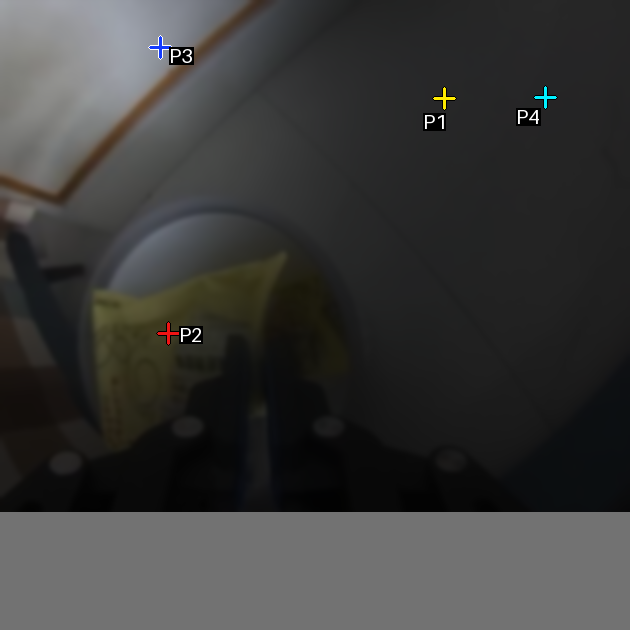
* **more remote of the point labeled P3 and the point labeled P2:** The point labeled P3.
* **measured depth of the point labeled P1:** 448 mm.
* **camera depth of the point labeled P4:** 412 mm.
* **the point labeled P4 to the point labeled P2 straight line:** 502 mm.
